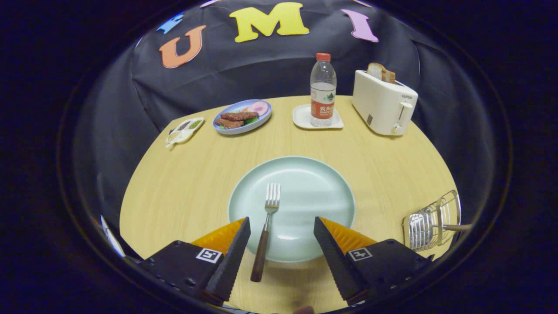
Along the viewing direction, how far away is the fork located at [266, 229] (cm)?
18.8 cm
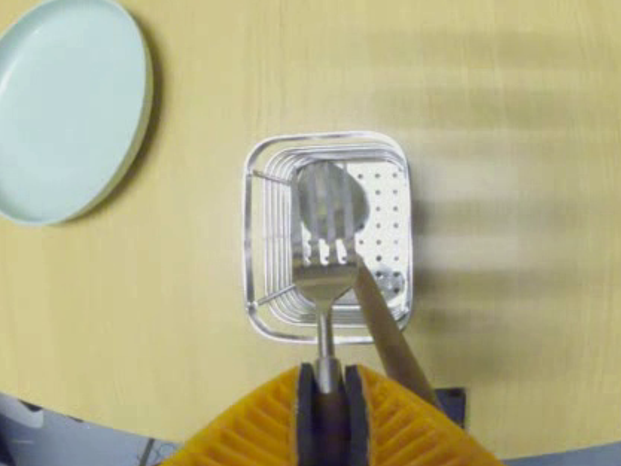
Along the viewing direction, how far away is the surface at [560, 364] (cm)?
28.4 cm
